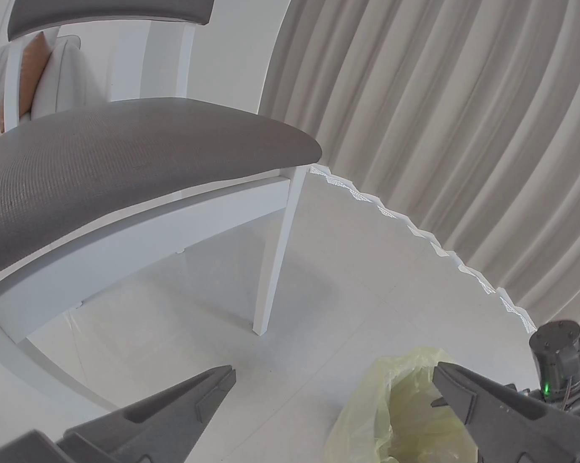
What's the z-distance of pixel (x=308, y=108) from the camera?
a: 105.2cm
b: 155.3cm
b
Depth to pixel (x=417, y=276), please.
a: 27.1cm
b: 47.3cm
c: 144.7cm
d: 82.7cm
d
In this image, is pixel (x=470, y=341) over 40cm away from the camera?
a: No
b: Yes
b
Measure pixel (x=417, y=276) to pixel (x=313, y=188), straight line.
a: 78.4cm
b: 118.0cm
a
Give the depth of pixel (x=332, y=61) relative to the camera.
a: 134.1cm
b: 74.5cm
a
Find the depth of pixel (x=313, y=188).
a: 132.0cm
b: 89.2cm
a
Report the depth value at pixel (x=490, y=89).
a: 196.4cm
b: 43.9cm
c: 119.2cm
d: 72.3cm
d
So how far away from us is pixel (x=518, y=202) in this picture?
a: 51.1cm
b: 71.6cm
b
